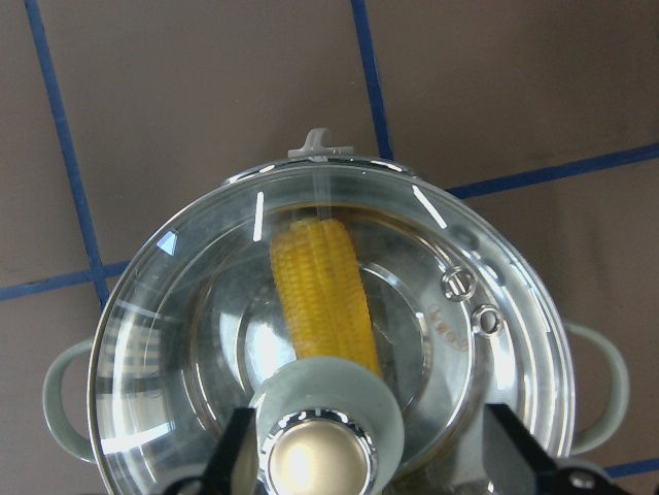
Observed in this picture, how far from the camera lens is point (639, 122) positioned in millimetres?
342

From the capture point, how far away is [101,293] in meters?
0.378

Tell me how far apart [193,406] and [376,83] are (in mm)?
256

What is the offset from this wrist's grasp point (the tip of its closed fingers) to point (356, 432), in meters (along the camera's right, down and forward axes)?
(-0.003, 0.011, 0.020)

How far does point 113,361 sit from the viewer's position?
9.63 inches

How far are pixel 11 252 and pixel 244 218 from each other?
0.253 meters

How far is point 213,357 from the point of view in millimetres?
315

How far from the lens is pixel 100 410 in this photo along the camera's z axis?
243 mm

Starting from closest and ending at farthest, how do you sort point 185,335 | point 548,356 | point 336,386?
point 336,386 → point 548,356 → point 185,335

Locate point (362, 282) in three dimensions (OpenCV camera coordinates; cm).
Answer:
(1.9, 2.6, 32.5)

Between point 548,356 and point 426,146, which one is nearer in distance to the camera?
point 548,356

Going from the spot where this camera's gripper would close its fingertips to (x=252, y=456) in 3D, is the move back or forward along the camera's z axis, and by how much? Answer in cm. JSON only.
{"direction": "back", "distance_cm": 4.1}

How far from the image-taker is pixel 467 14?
0.341 metres

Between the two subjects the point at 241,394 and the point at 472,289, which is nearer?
the point at 472,289

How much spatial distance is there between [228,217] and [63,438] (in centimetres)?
15.6

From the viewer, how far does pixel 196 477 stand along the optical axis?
0.358ft

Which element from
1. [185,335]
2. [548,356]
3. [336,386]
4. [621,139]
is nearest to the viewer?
[336,386]

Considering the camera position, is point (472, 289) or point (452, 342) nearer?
point (472, 289)

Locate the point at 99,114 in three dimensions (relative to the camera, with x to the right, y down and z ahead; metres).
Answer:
(-0.181, -0.099, 0.364)

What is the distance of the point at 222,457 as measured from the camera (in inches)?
4.60

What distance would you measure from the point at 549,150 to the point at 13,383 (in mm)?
461

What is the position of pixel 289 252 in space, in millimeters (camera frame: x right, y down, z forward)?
(-27, 5, 277)

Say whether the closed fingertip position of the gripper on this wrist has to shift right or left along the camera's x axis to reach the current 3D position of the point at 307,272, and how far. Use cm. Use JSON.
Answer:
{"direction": "left", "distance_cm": 2.7}

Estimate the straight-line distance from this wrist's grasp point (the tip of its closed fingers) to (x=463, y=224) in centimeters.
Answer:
10.6

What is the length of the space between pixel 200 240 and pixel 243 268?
0.058 m

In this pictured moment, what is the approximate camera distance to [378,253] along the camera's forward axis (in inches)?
12.30

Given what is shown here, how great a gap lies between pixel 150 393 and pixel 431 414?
17.9cm
